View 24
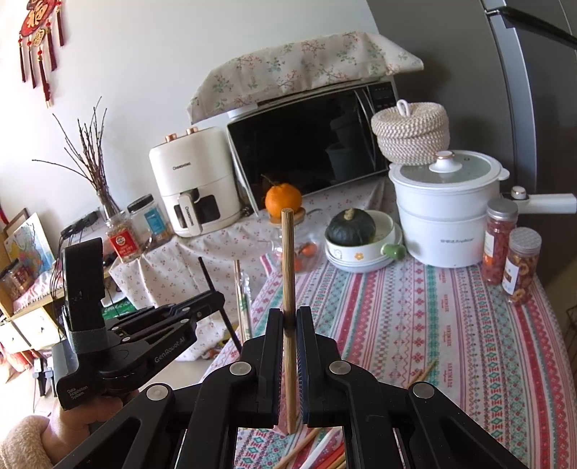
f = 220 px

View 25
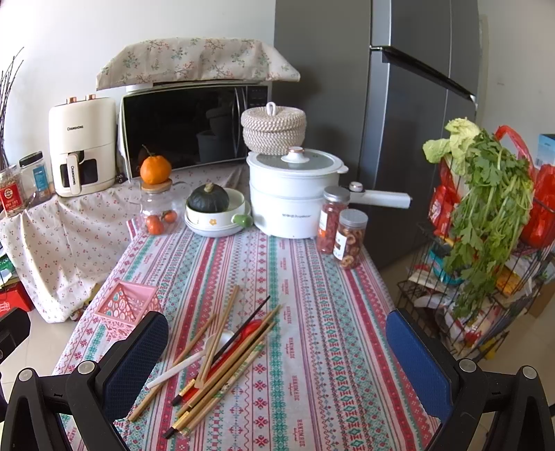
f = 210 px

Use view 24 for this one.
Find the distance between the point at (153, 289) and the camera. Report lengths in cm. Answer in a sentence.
Relative to the camera, the point at (153, 289) sits at a depth of 76.4 centimetres.
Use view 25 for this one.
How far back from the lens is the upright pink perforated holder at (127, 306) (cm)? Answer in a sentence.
The depth of the upright pink perforated holder at (127, 306) is 35.0 centimetres.
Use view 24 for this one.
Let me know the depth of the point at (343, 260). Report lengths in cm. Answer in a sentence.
The point at (343, 260) has a depth from the camera of 54.0 centimetres.
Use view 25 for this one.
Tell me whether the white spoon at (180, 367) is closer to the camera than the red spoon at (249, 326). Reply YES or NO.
YES
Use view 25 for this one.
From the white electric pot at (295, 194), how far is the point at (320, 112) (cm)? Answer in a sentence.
The point at (320, 112) lies at a distance from the white electric pot at (295, 194) of about 45.5 centimetres.
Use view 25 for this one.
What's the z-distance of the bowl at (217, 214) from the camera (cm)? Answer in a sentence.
The photo places the bowl at (217, 214) at a depth of 58.6 centimetres.
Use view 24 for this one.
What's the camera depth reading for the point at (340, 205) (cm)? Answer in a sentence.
The distance from the camera to the point at (340, 205) is 76.2 centimetres.
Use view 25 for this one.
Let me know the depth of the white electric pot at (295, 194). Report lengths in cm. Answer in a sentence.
The white electric pot at (295, 194) lies at roughly 55.9 centimetres from the camera.
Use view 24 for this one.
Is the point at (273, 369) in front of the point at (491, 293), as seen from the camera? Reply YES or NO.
YES
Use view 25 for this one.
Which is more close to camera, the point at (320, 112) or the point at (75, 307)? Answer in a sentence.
Checking the point at (320, 112) against the point at (75, 307), the one with less depth is the point at (75, 307).
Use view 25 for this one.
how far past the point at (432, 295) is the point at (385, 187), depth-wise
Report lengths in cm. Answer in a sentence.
The additional distance from the camera to the point at (385, 187), beyond the point at (432, 295), is 24.1 centimetres.
